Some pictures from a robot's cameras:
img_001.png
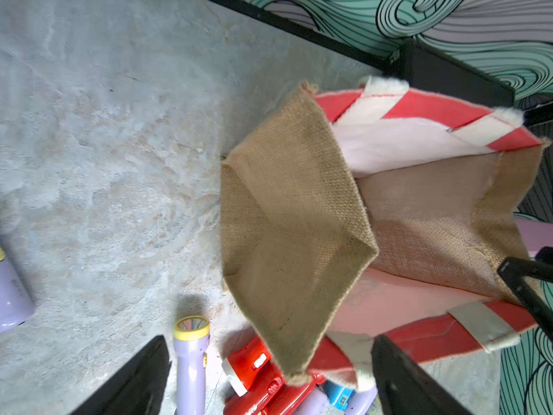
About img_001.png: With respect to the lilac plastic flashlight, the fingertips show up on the right side of the frame.
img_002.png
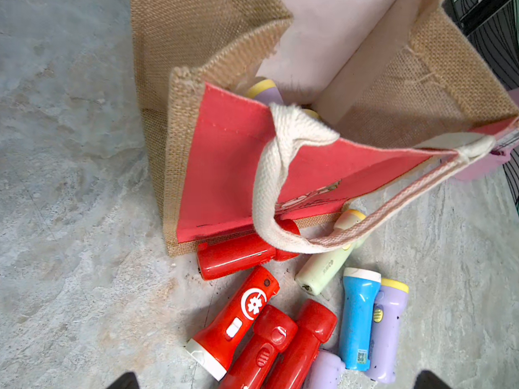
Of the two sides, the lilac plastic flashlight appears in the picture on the right.
